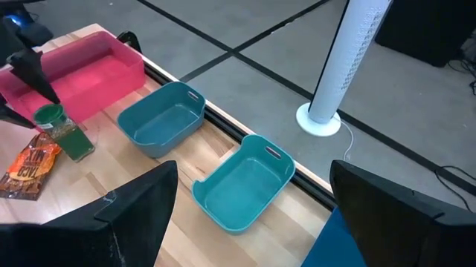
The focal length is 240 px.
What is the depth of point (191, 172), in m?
0.438
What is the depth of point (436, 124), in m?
1.663
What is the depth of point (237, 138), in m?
0.476
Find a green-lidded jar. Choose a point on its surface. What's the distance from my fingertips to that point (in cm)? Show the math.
Where the fingertips would meet: pixel (260, 173), depth: about 10.9 cm
Green-lidded jar: pixel (66, 133), depth: about 40.2 cm
Ahead = object depth - fingertip depth = 40.2 - 10.9 = 29.3 cm
Right of the fingertips: about -29.5 cm
Down from the fingertips: about -1.6 cm
Straight-line distance = sqrt(ahead^2 + right^2 + down^2) = sqrt(29.3^2 + (-29.5)^2 + (-1.6)^2) = 41.6 cm
